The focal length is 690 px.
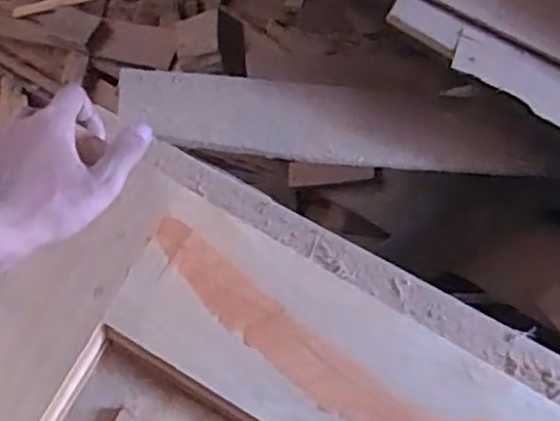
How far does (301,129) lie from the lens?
2.193 ft

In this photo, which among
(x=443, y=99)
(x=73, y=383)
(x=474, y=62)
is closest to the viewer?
(x=73, y=383)

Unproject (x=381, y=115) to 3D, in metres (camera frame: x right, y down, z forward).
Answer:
(0.100, -0.095, 0.697)

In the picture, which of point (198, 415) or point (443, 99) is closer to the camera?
point (198, 415)

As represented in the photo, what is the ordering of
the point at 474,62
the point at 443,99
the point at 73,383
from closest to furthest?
the point at 73,383 → the point at 474,62 → the point at 443,99

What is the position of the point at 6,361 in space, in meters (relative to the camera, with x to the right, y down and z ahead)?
(-0.173, 0.095, 0.429)

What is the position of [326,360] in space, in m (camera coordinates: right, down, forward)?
(0.028, 0.092, 0.444)

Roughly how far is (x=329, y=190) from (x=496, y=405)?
0.47 m

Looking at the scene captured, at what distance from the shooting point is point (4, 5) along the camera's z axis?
137.6 centimetres

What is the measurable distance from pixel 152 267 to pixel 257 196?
6.93 inches

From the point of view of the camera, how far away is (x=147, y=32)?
125.6 centimetres

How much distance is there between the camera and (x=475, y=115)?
2.336 feet

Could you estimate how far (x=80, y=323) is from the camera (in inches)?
17.09

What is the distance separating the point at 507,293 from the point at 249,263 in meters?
0.47

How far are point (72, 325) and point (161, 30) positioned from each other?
0.92 meters

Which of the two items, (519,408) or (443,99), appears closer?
(519,408)

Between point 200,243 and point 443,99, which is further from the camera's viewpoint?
point 443,99

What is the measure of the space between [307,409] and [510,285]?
464mm

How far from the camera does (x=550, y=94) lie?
655 millimetres

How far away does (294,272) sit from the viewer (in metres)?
0.45

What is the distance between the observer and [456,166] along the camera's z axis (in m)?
0.71

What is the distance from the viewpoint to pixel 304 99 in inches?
26.41

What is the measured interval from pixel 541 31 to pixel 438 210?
0.830 ft
